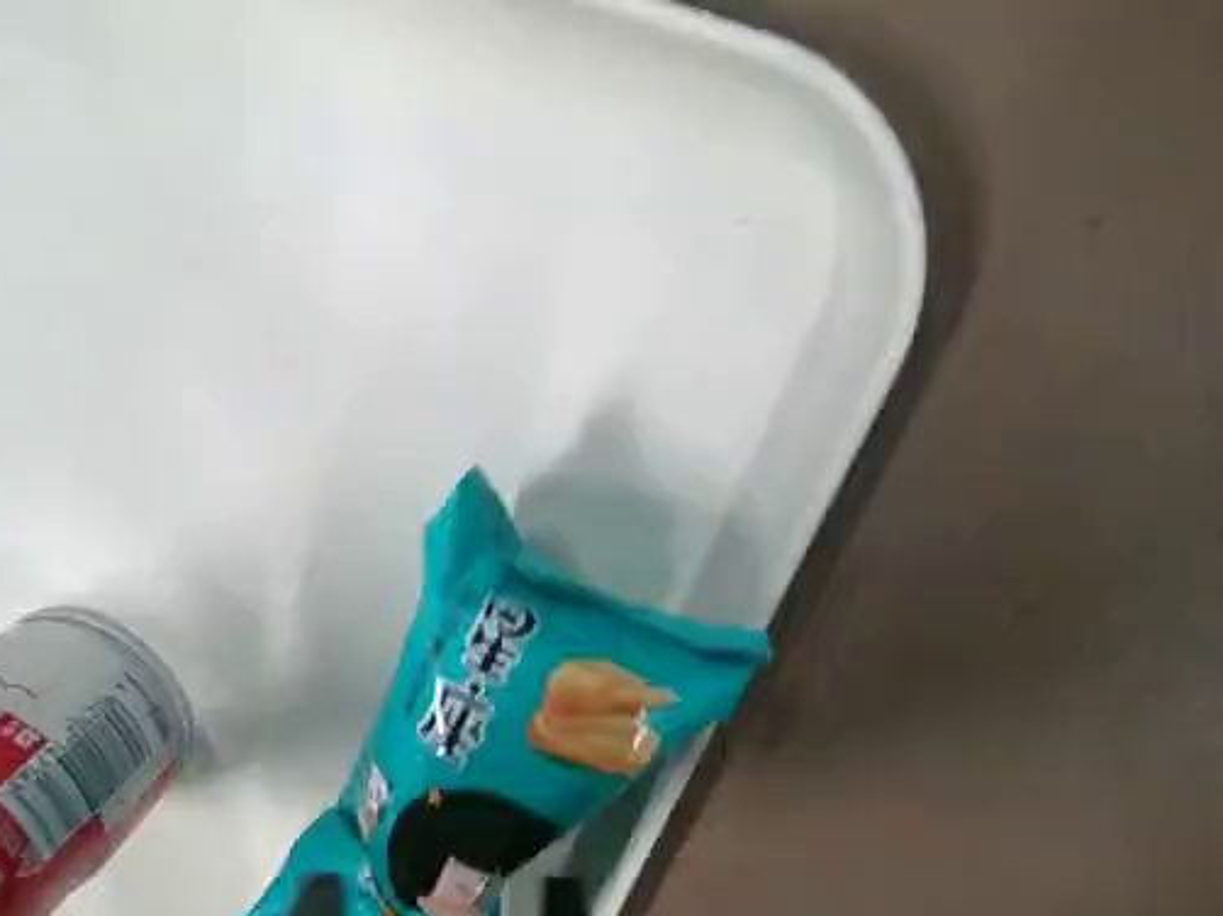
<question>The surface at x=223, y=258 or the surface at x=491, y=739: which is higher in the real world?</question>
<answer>It's the surface at x=491, y=739.</answer>
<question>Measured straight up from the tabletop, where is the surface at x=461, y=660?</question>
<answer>It's 4.0cm up.</answer>
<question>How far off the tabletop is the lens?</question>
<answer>It's 15.9cm up.</answer>
